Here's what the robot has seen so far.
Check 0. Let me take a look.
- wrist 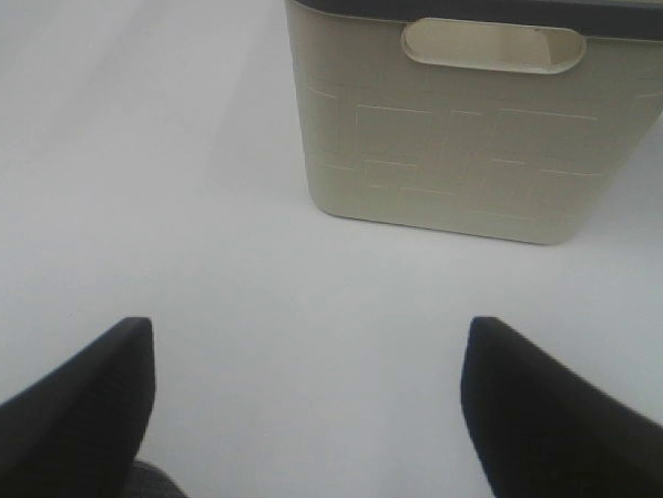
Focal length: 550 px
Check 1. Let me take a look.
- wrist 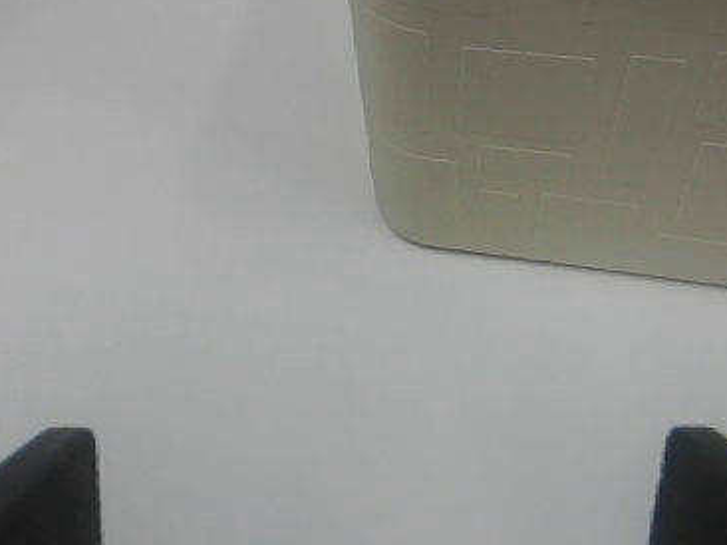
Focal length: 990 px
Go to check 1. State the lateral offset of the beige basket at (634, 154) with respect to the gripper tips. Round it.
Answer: 0.10 metres to the right.
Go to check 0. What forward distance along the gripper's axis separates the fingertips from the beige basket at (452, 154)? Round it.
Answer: 0.25 metres.
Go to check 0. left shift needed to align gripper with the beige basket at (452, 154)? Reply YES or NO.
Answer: NO.
